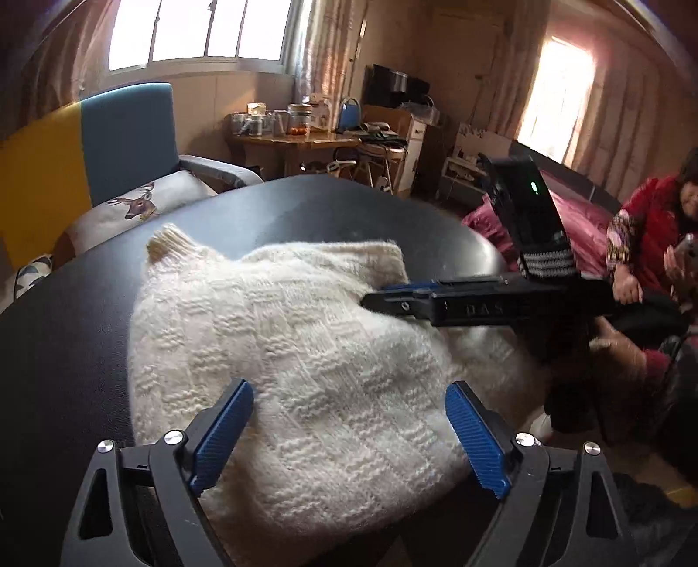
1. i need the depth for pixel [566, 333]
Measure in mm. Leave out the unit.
133
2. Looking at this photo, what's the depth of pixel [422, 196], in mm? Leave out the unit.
2300
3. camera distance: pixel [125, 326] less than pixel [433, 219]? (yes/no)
yes
